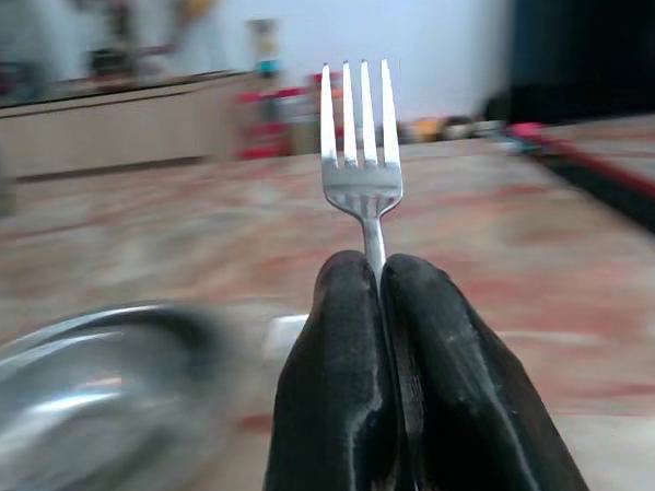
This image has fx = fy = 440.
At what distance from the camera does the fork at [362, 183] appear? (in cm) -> 12.7 cm.
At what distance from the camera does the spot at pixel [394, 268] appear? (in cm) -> 8.5 cm.
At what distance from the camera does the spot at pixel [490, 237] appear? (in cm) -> 44.4 cm.
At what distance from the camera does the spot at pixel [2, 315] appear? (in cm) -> 40.4 cm.
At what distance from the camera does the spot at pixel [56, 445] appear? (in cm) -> 23.6 cm.
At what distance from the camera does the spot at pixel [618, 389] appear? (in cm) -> 24.1 cm.
